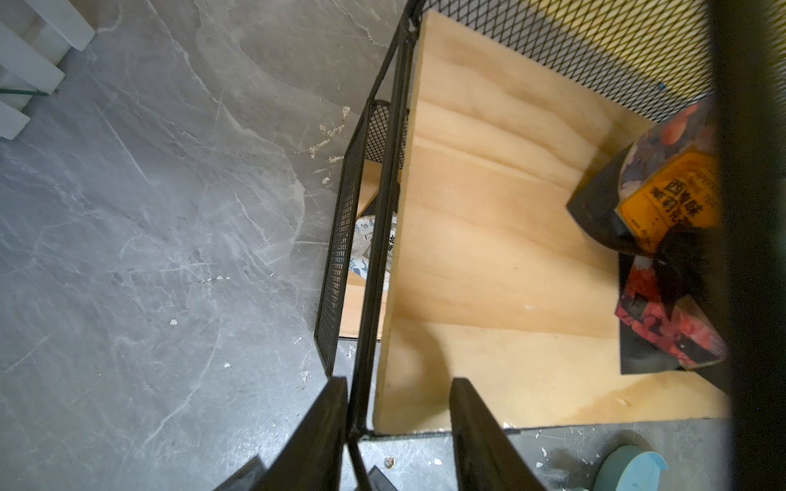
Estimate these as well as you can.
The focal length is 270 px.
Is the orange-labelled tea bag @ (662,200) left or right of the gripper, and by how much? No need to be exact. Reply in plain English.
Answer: 13 centimetres to the right to line up with the orange-labelled tea bag @ (662,200).
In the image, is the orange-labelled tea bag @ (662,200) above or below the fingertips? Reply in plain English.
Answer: In the image, the orange-labelled tea bag @ (662,200) is above the fingertips.
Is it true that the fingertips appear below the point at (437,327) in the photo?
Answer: Yes.
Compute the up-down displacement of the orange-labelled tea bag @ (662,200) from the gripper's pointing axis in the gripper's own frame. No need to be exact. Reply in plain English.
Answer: Around 5 centimetres up, I think.
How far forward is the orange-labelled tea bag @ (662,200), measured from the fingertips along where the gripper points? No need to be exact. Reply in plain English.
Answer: That'd be 6 centimetres.
